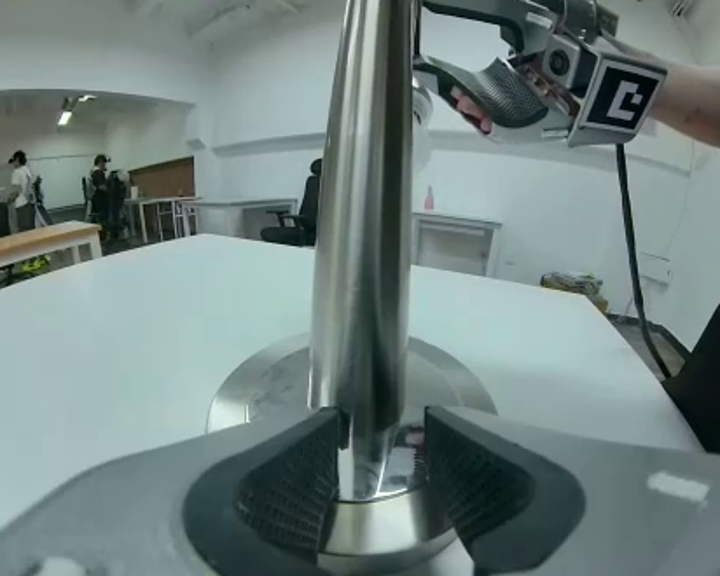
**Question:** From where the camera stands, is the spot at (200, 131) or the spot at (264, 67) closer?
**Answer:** The spot at (264, 67).

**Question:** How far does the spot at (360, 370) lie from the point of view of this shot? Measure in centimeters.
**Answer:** The camera is 9 centimeters from the spot at (360, 370).

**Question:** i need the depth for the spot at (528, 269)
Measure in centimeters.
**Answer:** Maybe 219 centimeters.

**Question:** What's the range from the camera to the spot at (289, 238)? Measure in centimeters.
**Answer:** 256 centimeters or so.

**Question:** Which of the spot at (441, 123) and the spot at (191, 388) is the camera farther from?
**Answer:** Probably the spot at (441, 123).

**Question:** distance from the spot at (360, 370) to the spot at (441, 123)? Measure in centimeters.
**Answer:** Estimated: 260 centimeters.

